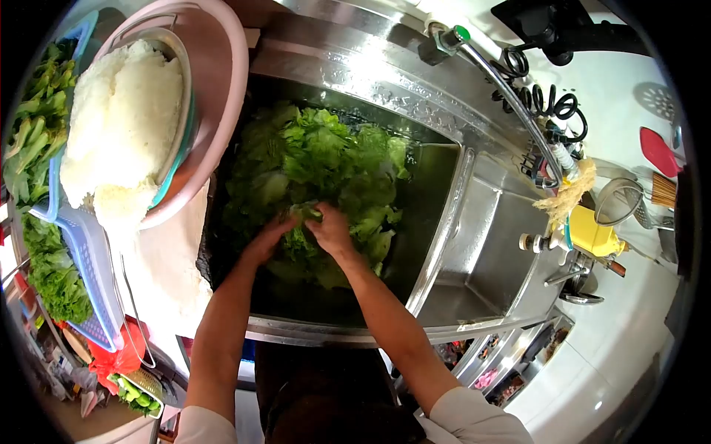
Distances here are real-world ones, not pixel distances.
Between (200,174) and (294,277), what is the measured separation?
1.389 feet

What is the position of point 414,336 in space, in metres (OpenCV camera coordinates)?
(0.121, 0.200, 0.355)

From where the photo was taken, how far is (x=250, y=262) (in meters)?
0.430

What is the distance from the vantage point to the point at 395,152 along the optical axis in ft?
1.885

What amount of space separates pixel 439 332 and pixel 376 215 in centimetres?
38.8

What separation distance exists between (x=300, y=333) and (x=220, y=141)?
0.413 m

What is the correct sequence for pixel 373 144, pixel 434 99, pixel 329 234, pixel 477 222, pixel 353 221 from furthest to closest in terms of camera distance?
pixel 477 222 → pixel 353 221 → pixel 373 144 → pixel 329 234 → pixel 434 99

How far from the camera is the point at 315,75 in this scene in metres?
0.309

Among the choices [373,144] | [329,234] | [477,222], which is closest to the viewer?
[329,234]

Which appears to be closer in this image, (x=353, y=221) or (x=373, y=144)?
(x=373, y=144)

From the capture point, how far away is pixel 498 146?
41.4 cm

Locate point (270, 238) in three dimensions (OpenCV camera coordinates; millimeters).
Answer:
(-160, 31, 466)

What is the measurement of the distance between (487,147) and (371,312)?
0.429 meters

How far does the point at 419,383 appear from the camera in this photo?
27.2 centimetres

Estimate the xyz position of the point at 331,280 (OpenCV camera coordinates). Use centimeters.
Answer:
(-4.0, 15.5, 61.6)

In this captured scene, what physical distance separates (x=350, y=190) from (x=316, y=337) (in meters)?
0.369

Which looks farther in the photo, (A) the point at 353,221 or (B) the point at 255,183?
(A) the point at 353,221

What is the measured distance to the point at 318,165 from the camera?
1.696 feet

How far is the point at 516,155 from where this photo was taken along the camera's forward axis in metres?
0.426

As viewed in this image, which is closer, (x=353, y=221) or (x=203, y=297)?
(x=203, y=297)

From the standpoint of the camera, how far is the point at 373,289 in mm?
418

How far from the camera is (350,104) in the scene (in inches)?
19.28

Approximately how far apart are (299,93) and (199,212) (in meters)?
0.344
